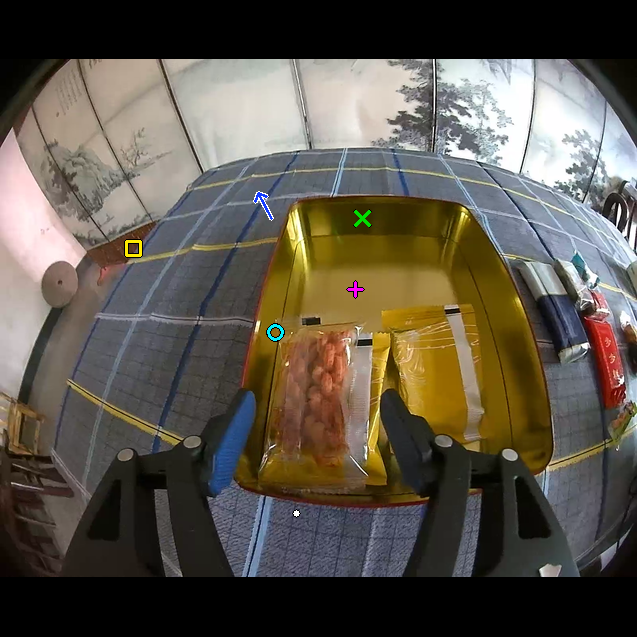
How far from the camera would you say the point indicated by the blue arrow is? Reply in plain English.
342 mm.
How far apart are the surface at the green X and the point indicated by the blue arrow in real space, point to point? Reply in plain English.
Roughly 212 mm.
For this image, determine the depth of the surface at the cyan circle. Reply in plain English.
164 mm.
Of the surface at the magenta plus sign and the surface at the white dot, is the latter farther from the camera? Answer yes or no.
No
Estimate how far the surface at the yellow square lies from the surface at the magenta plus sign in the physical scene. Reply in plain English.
It comes to 1771 mm.
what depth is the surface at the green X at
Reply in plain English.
That's 225 mm.
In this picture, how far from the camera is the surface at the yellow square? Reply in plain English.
Around 1281 mm.
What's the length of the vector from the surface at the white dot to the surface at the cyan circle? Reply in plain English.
Roughly 122 mm.
